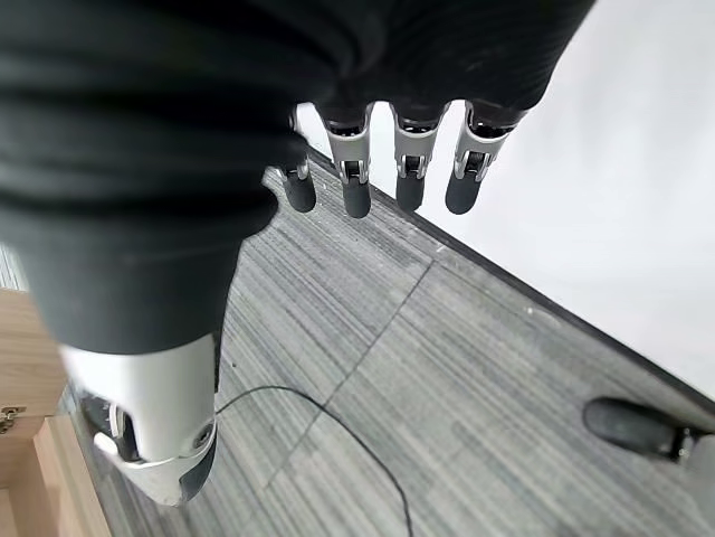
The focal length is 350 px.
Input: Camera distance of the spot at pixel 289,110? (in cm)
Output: 7.1 cm
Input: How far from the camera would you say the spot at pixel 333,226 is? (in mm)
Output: 856 mm
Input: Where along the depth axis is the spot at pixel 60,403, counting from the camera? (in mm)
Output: 1233 mm
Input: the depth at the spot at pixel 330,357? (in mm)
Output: 782 mm
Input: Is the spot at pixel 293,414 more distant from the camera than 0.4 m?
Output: yes
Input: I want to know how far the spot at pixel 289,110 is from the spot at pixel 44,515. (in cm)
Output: 157.7 cm
